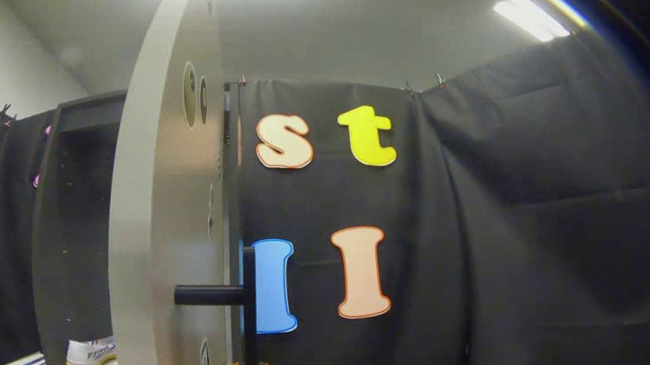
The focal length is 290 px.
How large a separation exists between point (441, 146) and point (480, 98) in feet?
0.96

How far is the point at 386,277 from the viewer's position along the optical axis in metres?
0.81

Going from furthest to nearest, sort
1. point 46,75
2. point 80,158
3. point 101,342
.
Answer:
point 46,75 → point 80,158 → point 101,342

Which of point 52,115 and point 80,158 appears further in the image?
point 52,115

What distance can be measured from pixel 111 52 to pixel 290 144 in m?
2.19

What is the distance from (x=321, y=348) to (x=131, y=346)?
0.76m

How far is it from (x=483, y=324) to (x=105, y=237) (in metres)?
1.09

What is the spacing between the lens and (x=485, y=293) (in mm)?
733

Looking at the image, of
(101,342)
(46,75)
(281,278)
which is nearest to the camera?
(101,342)

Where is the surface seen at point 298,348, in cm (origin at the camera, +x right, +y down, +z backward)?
(-5.2, 49.7, -66.2)

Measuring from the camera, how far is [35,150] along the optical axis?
0.68m

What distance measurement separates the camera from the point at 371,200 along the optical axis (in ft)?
2.90

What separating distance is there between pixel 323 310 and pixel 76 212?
679 millimetres

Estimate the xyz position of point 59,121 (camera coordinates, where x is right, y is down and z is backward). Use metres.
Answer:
(-0.493, -0.185, -0.402)

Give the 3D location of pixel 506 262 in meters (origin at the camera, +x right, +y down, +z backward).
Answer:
(0.567, 0.225, -0.747)

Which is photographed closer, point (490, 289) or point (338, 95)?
point (490, 289)

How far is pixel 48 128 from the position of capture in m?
0.72

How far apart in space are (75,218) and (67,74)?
8.194 feet

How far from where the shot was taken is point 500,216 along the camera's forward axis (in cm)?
80.8

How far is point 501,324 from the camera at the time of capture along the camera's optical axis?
67.2cm

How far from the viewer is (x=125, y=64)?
199.0 cm

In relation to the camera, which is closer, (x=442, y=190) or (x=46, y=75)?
(x=442, y=190)

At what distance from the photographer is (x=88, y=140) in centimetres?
46.9
